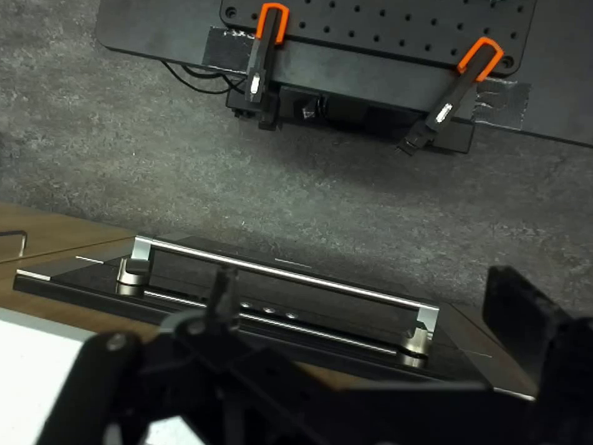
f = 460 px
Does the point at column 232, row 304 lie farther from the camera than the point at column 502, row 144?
nope

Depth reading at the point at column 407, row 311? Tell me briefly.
The point at column 407, row 311 is at a depth of 0.65 metres.

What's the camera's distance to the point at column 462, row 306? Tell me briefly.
The point at column 462, row 306 has a depth from the camera of 1.16 metres.

